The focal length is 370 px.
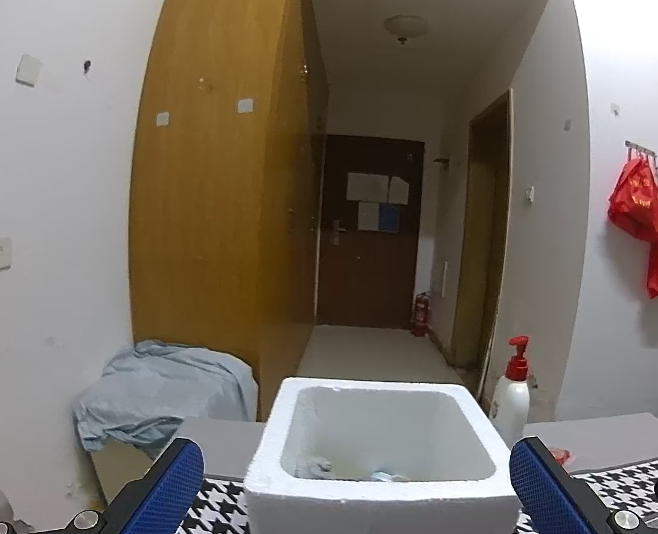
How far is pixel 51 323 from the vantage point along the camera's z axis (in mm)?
946

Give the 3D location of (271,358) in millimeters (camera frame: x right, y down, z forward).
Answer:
(-277, 434, 1733)

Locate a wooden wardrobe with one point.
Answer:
[220,154]

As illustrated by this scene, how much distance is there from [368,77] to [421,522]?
382.1 cm

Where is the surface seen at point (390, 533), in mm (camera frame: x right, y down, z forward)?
(35, 157, 177)

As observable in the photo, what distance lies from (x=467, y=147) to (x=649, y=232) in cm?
190.6

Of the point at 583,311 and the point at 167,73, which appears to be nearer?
the point at 583,311

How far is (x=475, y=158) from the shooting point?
2717mm

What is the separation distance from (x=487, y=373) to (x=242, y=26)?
2.34 meters

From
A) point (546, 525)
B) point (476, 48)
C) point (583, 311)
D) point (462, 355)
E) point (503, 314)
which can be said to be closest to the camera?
point (546, 525)

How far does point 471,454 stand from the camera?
0.25m

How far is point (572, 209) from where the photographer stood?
134.2 centimetres

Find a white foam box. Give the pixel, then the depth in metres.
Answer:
(380, 507), 0.175 metres

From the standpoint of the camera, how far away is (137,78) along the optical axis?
4.272 ft

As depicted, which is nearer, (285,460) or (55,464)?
(285,460)

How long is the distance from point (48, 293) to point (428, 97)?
153.93 inches

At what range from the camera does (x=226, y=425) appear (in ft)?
1.77

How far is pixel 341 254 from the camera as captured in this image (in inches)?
156.36

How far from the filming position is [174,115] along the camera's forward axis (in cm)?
137.4
